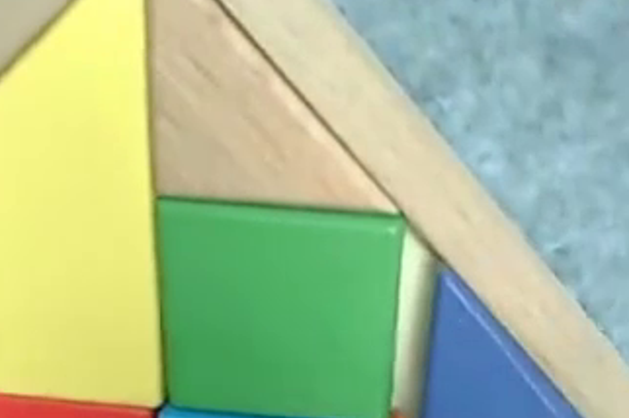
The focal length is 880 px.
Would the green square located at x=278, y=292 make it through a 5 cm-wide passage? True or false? true
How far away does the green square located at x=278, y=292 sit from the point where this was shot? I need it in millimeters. Around 131 mm.
